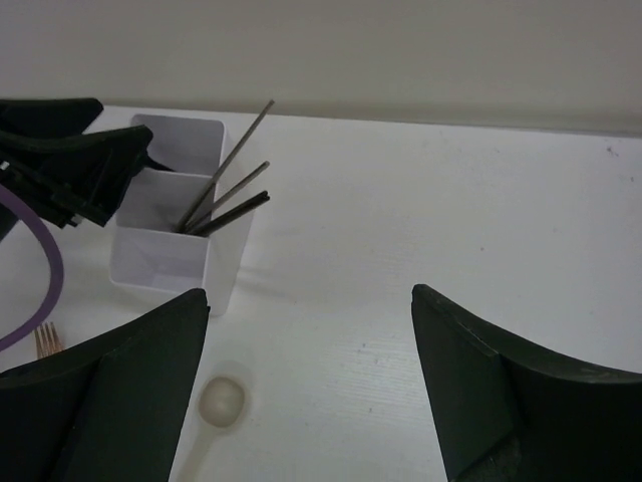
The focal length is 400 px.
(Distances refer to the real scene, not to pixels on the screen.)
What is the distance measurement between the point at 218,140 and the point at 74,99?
121 mm

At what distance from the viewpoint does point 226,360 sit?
0.39 meters

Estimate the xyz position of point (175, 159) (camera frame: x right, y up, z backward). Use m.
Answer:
(-0.147, 0.084, -0.393)

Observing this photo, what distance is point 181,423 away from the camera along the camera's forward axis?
0.395ft

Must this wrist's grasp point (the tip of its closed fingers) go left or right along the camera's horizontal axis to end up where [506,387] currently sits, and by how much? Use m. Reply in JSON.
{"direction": "right", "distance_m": 0.039}

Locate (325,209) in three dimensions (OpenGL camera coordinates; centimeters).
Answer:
(0.3, 4.0, -45.9)

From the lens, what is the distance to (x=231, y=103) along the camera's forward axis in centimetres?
53.5

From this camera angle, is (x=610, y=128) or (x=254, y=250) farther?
(x=610, y=128)

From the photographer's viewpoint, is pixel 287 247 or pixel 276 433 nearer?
pixel 276 433

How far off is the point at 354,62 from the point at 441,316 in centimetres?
41.1

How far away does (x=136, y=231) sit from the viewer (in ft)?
1.18

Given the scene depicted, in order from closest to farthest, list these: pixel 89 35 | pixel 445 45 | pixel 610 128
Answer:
pixel 445 45
pixel 89 35
pixel 610 128

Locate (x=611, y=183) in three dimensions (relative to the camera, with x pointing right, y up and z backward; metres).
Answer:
(0.331, 0.070, -0.450)

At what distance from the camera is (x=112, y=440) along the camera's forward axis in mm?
82

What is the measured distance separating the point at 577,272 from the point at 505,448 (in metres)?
0.40

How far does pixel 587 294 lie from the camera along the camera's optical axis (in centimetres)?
39.5

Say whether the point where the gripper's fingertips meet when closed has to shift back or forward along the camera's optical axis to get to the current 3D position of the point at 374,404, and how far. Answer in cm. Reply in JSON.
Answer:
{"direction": "forward", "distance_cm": 21.5}

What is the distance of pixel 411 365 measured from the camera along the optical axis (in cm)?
37.7

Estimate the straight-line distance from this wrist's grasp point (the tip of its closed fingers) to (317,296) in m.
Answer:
0.27

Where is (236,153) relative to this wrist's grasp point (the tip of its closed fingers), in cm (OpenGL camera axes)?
(-7.6, 10.4, -22.2)

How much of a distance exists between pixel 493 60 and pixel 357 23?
15.4 cm

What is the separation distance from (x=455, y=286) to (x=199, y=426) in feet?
0.93

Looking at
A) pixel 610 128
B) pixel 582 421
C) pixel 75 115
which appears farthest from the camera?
pixel 610 128

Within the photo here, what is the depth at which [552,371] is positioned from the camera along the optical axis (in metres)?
0.07

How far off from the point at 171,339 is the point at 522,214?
42.5 cm

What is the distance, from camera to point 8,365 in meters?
0.40

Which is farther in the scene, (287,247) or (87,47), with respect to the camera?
(87,47)
